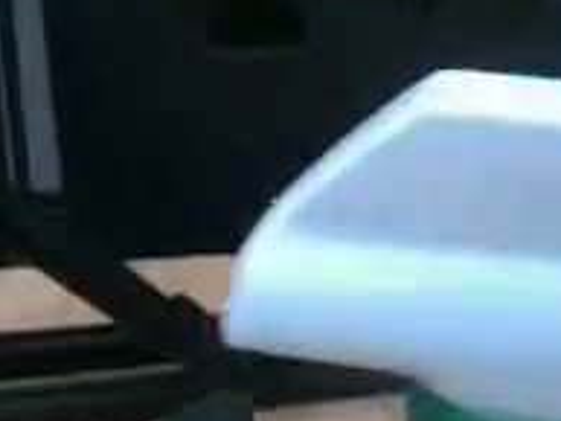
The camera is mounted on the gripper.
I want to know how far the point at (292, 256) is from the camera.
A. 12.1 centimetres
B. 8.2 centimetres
A.
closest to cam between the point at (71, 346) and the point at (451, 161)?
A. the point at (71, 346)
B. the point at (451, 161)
B.
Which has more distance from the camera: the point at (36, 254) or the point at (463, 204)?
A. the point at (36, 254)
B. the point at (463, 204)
A.
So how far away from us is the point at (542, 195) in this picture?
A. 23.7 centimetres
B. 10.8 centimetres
B.
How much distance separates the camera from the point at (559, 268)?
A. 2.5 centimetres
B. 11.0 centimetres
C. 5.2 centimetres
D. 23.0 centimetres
B.
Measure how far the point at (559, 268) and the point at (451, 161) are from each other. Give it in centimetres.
1.8 centimetres
